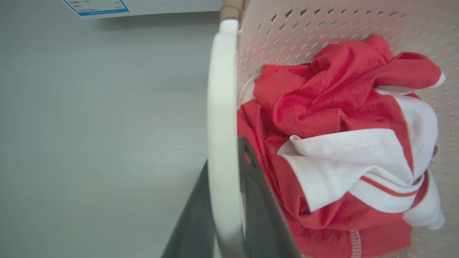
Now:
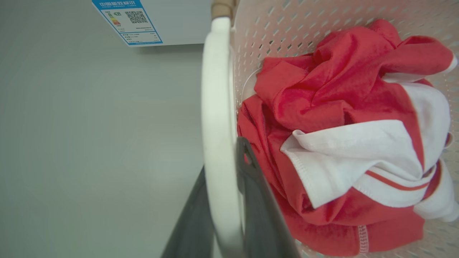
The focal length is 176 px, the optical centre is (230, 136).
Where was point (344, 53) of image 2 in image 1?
moved
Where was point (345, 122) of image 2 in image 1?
moved
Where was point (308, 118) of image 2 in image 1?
moved
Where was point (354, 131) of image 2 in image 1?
moved
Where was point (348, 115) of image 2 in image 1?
moved
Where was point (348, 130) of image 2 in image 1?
moved
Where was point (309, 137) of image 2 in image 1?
moved
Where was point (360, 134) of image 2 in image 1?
moved
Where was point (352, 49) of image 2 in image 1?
moved
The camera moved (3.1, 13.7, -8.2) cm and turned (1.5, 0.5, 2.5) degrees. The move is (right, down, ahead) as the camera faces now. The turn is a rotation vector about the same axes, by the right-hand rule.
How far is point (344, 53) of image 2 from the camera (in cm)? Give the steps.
Match in image 1: it moved, so can't triangulate
Depth ~ 15.5 cm
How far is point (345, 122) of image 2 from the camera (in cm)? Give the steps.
Match in image 1: it moved, so can't triangulate
Depth ~ 15.6 cm
